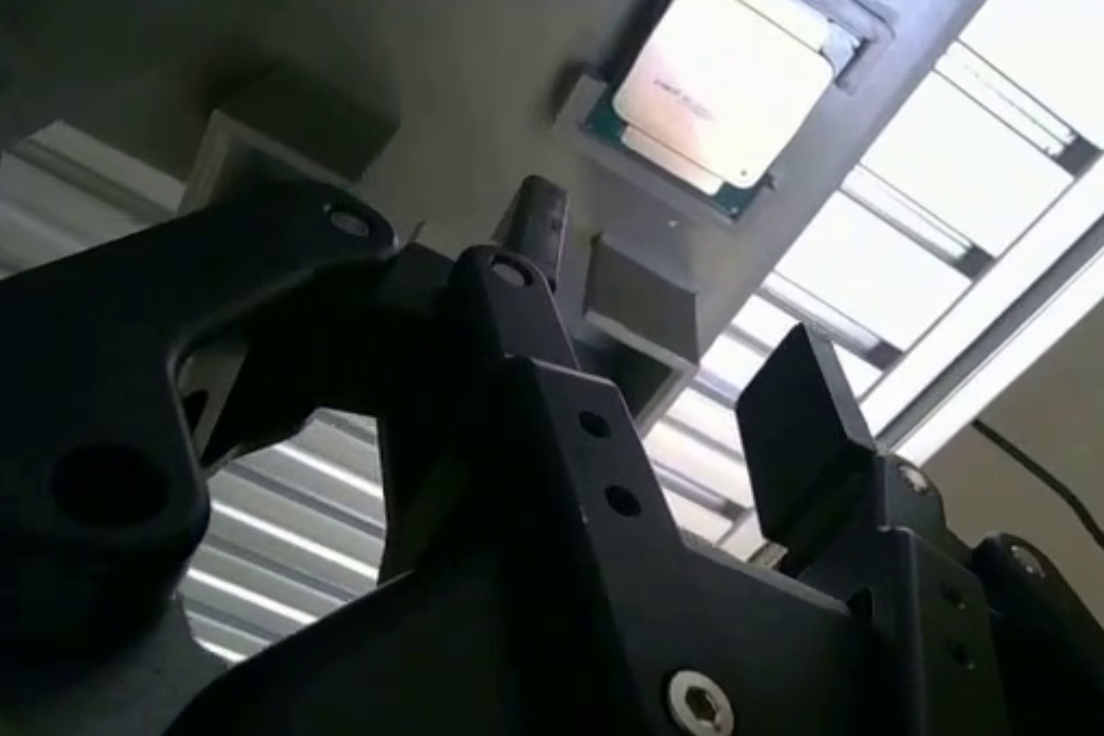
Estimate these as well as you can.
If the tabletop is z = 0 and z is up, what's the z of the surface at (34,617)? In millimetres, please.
It's 181 mm up.

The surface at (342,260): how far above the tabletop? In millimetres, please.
Its height is 130 mm.

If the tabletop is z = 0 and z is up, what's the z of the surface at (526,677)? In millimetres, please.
Its height is 176 mm.

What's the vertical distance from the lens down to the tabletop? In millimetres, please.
The camera is at 217 mm.

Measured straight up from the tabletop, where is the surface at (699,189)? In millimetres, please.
It's 15 mm up.

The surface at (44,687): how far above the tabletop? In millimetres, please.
Its height is 183 mm.

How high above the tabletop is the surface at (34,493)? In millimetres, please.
Its height is 175 mm.

